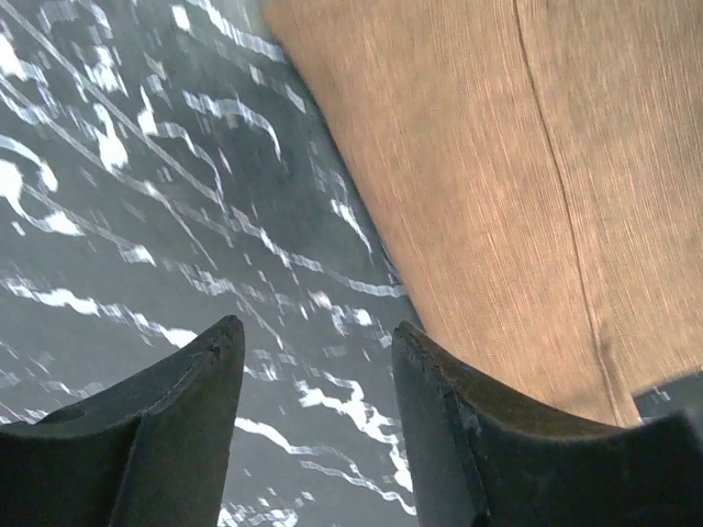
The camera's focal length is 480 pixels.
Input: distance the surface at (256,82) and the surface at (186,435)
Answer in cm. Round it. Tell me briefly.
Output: roughly 13cm
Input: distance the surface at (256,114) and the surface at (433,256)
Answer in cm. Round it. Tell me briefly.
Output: roughly 9cm
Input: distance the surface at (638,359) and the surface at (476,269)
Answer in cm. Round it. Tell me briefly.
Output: roughly 10cm
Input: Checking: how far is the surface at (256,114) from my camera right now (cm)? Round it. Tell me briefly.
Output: That's 18cm.
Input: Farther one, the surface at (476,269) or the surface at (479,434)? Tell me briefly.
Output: The surface at (476,269) is the farther one.
